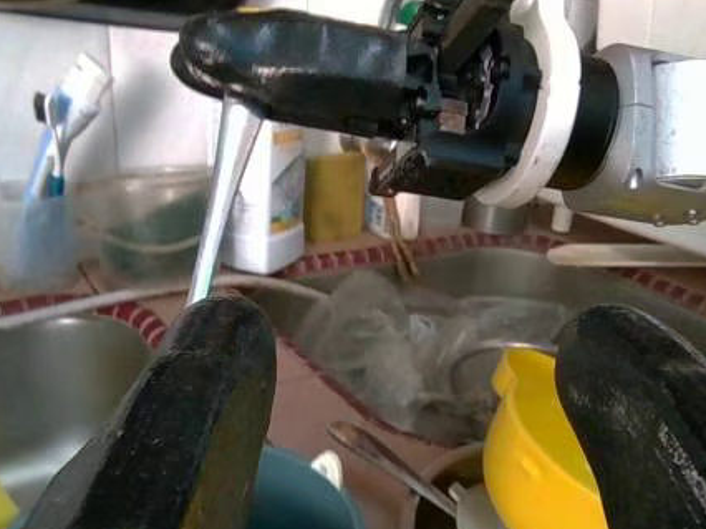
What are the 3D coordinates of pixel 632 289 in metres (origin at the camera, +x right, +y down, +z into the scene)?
(0.297, 0.027, 0.699)

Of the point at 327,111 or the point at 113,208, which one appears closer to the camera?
the point at 327,111

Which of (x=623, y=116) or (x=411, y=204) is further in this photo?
(x=411, y=204)

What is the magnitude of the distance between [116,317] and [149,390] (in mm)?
486

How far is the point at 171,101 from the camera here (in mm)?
618

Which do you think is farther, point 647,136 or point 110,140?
point 110,140

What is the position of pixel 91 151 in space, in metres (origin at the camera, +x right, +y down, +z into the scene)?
(-0.230, -0.099, 0.594)

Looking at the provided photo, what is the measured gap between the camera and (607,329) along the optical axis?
95 mm

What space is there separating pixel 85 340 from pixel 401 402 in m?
0.291

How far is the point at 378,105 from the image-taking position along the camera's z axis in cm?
22.4

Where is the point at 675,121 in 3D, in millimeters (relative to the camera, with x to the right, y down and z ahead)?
(112, -49, 229)

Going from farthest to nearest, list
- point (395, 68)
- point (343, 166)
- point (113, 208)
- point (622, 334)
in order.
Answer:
point (343, 166) → point (113, 208) → point (395, 68) → point (622, 334)

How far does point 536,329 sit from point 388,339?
18.5 centimetres

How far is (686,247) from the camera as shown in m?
0.653

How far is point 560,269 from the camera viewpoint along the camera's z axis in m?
0.752

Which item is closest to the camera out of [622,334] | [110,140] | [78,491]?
[78,491]

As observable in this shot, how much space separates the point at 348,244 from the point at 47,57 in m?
0.331

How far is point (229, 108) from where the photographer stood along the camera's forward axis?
222 mm

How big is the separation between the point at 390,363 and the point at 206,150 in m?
0.277

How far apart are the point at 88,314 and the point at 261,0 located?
0.332 meters

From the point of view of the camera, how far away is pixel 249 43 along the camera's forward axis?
20.7cm

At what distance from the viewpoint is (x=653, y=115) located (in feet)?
0.751

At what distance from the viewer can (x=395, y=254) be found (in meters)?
0.722
